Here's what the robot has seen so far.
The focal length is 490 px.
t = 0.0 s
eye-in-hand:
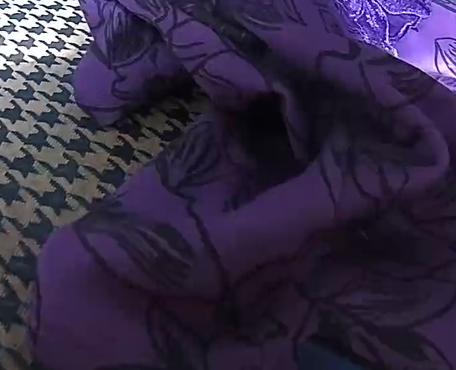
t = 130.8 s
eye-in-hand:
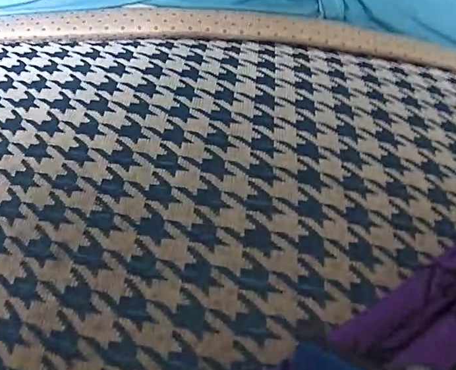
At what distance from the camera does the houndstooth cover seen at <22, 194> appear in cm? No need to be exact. 23cm
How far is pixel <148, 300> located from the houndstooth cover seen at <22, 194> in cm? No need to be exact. 9cm
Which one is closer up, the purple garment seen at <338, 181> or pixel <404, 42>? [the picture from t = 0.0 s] the purple garment seen at <338, 181>
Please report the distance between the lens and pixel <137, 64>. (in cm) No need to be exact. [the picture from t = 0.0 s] 26cm
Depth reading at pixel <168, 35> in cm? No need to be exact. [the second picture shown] 37cm
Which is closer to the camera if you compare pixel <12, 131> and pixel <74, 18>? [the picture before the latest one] pixel <12, 131>
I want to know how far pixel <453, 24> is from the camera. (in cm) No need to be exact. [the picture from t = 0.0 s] 35cm
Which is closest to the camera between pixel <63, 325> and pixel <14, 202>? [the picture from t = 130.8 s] pixel <63, 325>
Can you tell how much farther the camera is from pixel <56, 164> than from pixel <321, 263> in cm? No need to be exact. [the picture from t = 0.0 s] 7cm
